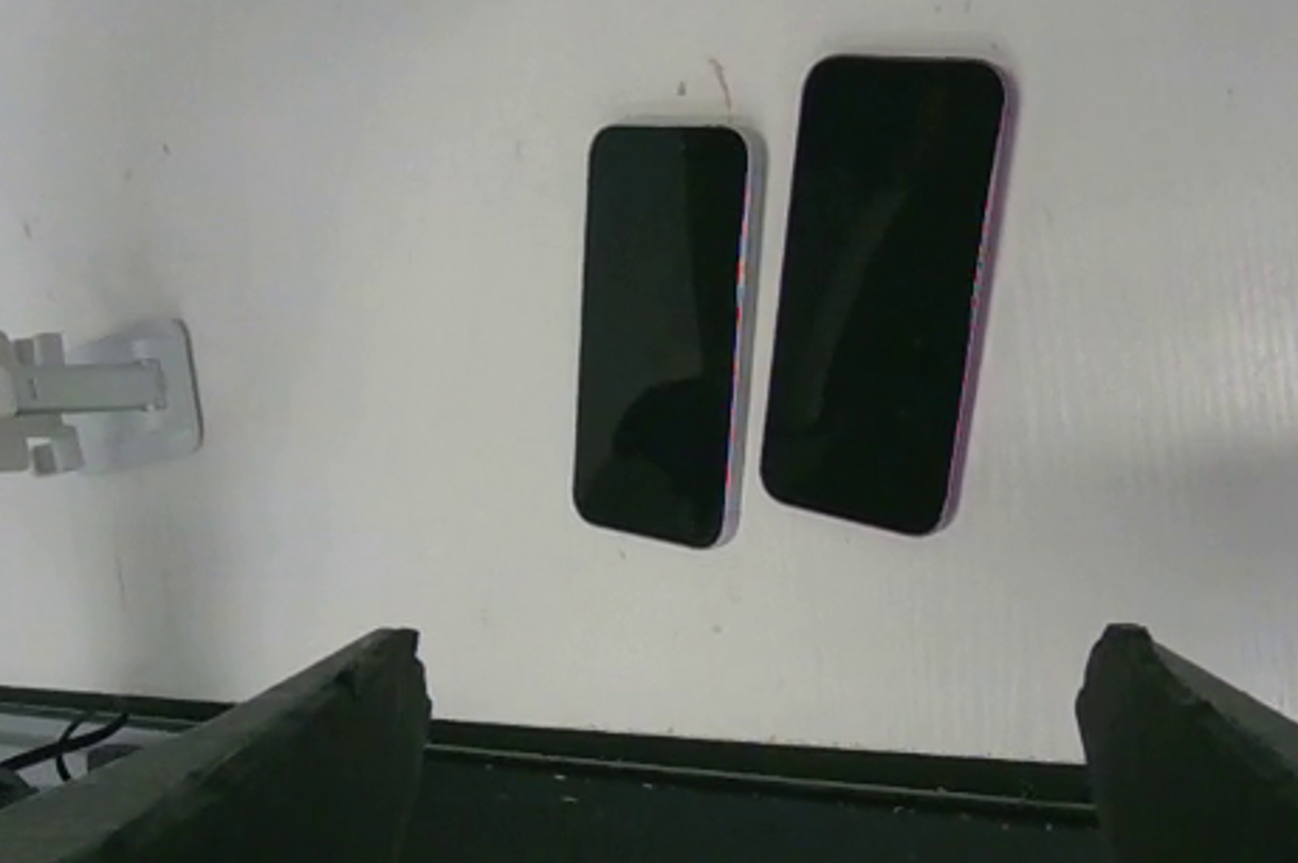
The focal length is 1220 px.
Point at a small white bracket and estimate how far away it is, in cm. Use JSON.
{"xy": [21, 404], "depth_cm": 52.4}
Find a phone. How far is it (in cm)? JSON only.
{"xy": [901, 119], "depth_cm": 37.6}
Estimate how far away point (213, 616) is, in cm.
60.6
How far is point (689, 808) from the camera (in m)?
0.459
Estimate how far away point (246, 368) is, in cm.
57.0
